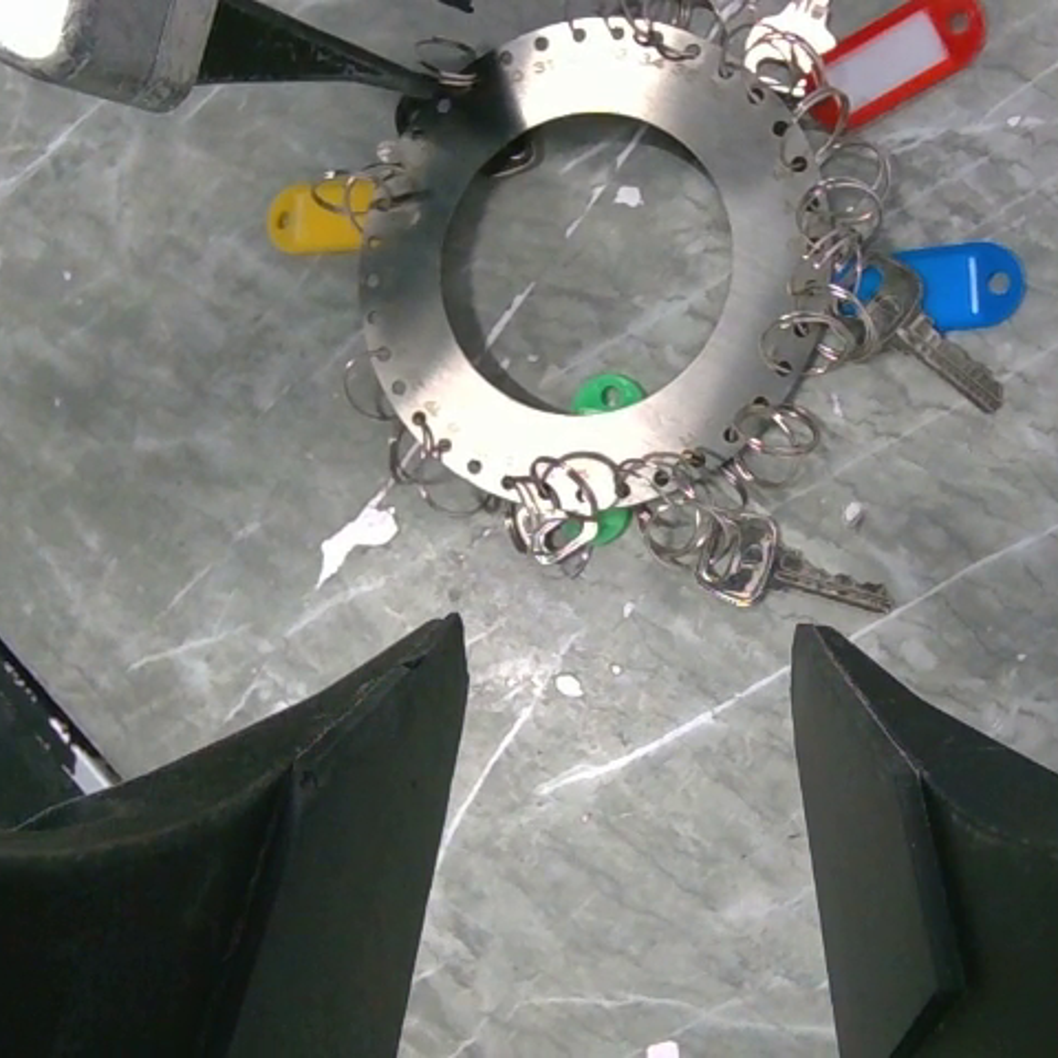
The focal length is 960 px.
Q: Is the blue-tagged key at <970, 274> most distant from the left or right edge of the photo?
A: Left.
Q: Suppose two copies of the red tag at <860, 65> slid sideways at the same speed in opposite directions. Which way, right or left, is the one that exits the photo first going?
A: Right.
